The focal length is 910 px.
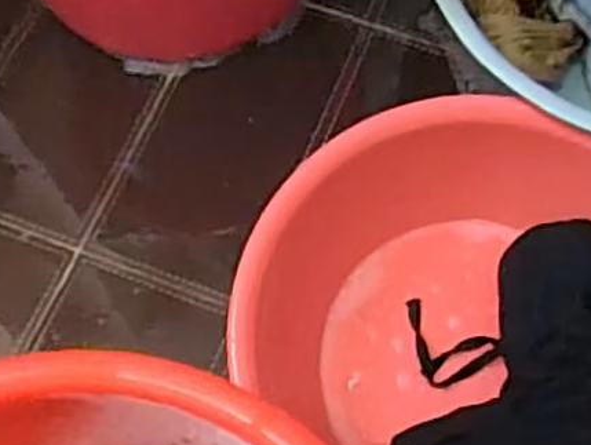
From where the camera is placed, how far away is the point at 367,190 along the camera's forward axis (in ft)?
2.294

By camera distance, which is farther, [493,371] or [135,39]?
[135,39]

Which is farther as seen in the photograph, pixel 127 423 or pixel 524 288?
pixel 524 288

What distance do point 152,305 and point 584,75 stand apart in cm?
43.7

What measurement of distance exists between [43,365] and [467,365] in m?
0.381

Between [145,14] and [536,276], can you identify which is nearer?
[536,276]

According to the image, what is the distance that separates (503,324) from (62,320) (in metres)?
0.363

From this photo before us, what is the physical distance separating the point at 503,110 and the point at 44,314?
0.411m

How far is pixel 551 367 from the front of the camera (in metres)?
0.651

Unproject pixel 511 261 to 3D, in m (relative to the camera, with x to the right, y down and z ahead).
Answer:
(0.171, 0.031, 0.712)

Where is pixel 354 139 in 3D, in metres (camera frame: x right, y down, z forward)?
(0.044, -0.062, 0.673)

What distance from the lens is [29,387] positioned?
453mm

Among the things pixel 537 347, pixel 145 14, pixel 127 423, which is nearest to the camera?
pixel 127 423

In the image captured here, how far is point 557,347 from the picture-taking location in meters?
0.653

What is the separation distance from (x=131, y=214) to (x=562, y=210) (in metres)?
0.479

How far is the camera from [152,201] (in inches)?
39.72

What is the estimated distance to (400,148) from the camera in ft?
2.255

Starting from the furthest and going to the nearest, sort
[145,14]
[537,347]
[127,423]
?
[145,14], [537,347], [127,423]

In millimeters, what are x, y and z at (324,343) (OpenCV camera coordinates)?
(24, 99, 754)

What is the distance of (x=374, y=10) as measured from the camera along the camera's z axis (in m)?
0.891

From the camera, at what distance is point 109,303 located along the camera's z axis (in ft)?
2.584

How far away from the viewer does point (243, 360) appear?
0.635 meters

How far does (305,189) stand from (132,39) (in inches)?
9.84
